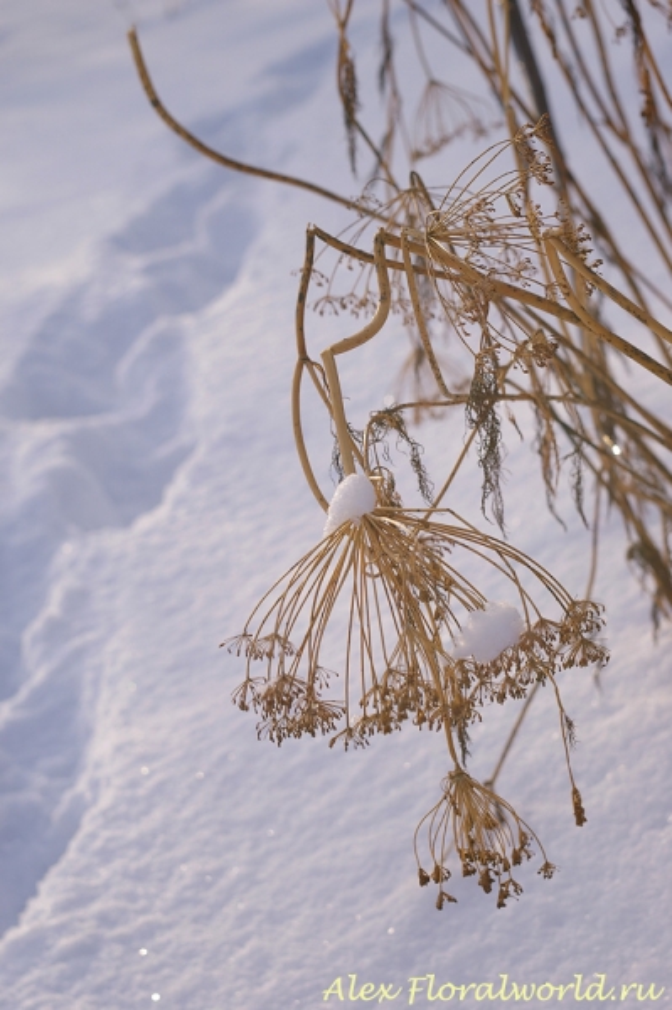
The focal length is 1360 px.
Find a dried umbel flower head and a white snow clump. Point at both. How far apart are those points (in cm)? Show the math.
Dried umbel flower head: pixel (477, 839), depth ~ 43.2 cm
White snow clump: pixel (489, 632), depth ~ 43.0 cm
Gap across the image ~ 6.6 cm
Depth gap = 43.2 - 43.0 = 0.2 cm
Total distance = sqrt(gap across the image**2 + depth gap**2) = sqrt(6.6**2 + 0.2**2) = 6.6 cm
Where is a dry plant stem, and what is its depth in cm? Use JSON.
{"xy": [298, 372], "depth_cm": 44.1}
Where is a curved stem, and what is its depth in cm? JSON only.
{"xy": [218, 154], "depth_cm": 51.6}
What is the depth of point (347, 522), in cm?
42.4
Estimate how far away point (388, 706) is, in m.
0.420
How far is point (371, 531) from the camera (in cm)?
42.2
